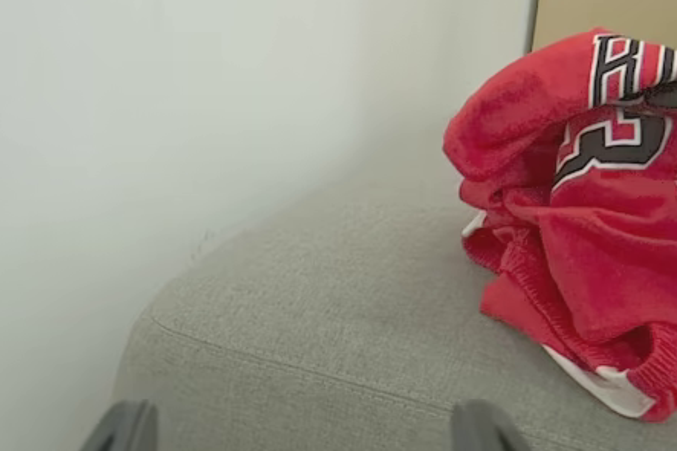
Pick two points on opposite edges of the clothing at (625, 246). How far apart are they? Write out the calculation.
True span ≈ 20.4 cm
Opposite edges: (566, 39), (673, 413)
Span in the image = √((673 - 566)² + (413 - 39)²) = 389 px
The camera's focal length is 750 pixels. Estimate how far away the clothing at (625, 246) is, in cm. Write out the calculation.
Depth = focal length · true span / span in the image = 750 · 20.4 / 389 = 39.3 cm
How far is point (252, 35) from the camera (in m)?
0.974
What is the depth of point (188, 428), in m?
0.516
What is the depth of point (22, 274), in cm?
73.7
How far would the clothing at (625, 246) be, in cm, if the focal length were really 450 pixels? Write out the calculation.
Depth = focal length · true span / span in the image = 450 · 20.4 / 389 = 23.6 cm
